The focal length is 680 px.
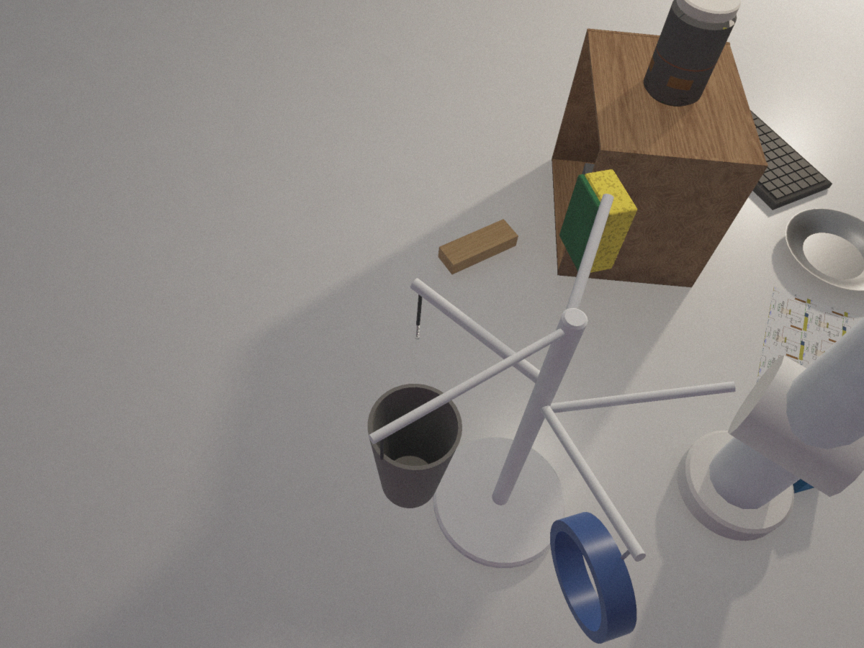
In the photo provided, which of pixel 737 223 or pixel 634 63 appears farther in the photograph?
pixel 737 223

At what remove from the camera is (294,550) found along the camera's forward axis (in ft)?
2.507

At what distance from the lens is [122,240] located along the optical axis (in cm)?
99.7

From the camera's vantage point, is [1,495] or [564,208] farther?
[564,208]

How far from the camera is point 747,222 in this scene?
110.1 cm

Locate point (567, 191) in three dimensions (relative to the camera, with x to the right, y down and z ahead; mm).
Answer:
(221, -215, 1106)

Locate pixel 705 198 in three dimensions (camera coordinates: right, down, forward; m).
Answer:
(0.348, -0.160, 0.867)

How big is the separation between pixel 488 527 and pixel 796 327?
1.830 ft

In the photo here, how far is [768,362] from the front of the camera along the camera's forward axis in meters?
0.949

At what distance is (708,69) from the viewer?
824mm

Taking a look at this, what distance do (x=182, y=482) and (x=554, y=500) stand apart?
43.8 centimetres

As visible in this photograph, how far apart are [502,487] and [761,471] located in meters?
0.273

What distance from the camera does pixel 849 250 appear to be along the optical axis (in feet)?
3.522

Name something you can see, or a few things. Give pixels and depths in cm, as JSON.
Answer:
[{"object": "sponge", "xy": [587, 214], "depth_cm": 63.7}, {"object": "plate", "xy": [829, 245], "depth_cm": 107.7}]

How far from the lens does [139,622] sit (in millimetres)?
713

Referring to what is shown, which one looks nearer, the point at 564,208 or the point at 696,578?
the point at 696,578

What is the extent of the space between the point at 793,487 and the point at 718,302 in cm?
28.7

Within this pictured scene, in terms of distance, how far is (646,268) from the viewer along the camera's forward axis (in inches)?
38.83
